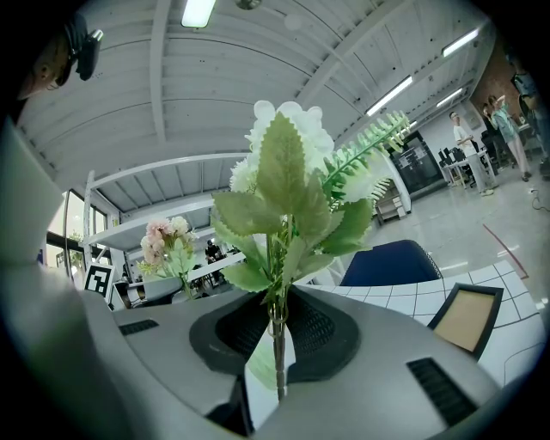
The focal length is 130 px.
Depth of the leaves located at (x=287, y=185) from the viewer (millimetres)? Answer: 75
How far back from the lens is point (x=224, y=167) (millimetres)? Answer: 1175
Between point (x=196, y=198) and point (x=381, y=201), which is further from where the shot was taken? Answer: point (x=381, y=201)
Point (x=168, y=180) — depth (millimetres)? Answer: 980
